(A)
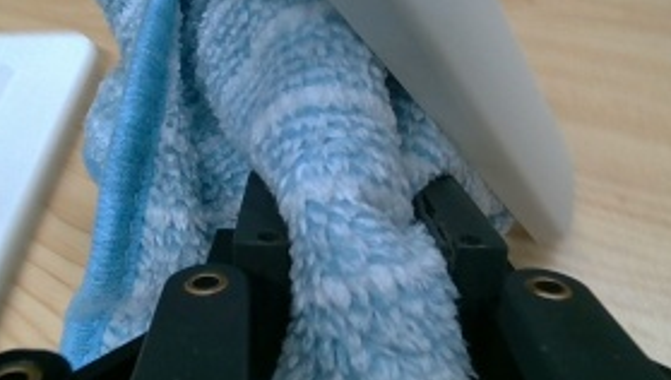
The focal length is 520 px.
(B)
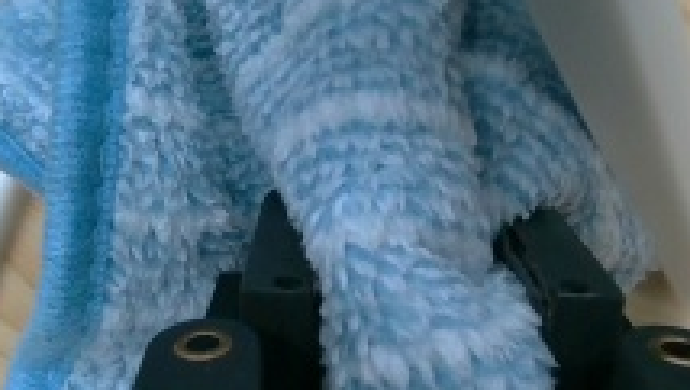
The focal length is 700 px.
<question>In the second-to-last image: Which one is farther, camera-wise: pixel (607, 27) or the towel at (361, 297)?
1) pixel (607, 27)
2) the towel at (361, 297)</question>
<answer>1</answer>
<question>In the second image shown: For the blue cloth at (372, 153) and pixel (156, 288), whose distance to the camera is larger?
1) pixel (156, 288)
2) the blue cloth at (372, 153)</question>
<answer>1</answer>
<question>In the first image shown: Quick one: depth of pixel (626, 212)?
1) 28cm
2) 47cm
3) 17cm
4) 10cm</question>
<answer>3</answer>
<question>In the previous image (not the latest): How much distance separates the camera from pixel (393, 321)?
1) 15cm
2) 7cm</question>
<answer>2</answer>
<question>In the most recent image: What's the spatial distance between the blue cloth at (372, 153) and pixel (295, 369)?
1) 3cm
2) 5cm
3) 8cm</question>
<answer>1</answer>
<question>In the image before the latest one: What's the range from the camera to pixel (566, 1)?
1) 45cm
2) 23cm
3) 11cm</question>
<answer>2</answer>
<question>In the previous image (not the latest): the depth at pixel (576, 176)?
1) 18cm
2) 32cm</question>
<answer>1</answer>
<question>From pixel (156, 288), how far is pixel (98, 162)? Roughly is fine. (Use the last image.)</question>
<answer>3cm.</answer>
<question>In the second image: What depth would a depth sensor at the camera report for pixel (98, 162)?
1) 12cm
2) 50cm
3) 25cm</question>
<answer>1</answer>
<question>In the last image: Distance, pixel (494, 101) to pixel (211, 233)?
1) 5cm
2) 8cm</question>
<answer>1</answer>
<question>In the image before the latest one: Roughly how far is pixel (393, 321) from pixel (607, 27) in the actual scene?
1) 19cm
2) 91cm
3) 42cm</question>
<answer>1</answer>
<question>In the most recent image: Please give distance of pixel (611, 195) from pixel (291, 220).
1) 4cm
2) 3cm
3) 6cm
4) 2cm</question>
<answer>3</answer>
